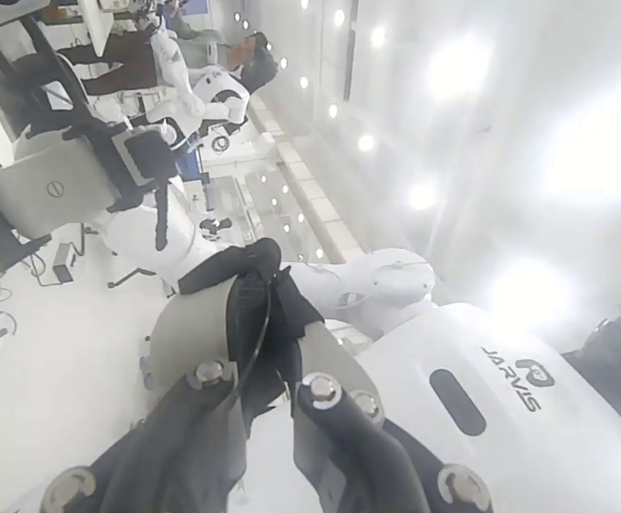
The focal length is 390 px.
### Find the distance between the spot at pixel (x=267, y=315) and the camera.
Looking through the camera, the spot at pixel (x=267, y=315) is about 12.3 centimetres away.

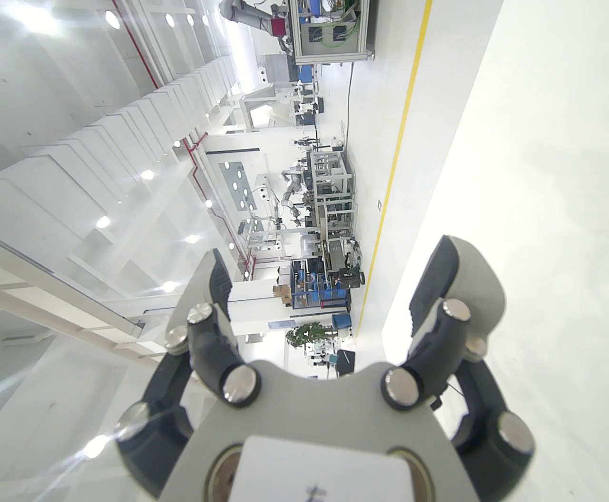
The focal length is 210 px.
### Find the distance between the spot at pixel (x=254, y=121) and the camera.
Looking through the camera, the spot at pixel (x=254, y=121) is about 617.8 centimetres away.

